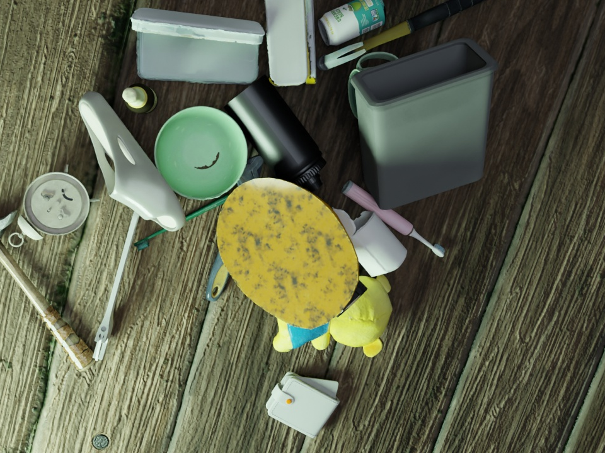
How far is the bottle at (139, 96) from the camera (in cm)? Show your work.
Edges: (122, 98), (157, 98)
Actual size parallel to the image plane ≈ 5.4 cm
Apparent size = 157 − 122 = 35 px
Focal length ≈ 580 px
Depth = focal length × actual size ÷ apparent size = 580 × 5.4 ÷ 35 = 89.5 cm
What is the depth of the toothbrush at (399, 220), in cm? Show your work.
Edges: (344, 185), (444, 255)
Actual size parallel to the image plane ≈ 21.6 cm
Apparent size = √((444 − 344)² + (255 − 185)²) = 122 px
Depth = focal length × actual size ÷ apparent size = 580 × 21.6 ÷ 122 = 102.7 cm
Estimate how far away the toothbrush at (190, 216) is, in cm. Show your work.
Edges: (135, 247), (228, 195)
Actual size parallel to the image plane ≈ 18.6 cm
Apparent size = √((228 − 135)² + (247 − 195)²) = 107 px
Depth = focal length × actual size ÷ apparent size = 580 × 18.6 ÷ 107 = 100.8 cm
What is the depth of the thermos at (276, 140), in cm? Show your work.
Edges: (244, 89), (318, 189)
Actual size parallel to the image plane ≈ 20.6 cm
Apparent size = √((318 − 244)² + (189 − 89)²) = 124 px
Depth = focal length × actual size ÷ apparent size = 580 × 20.6 ÷ 124 = 96.4 cm
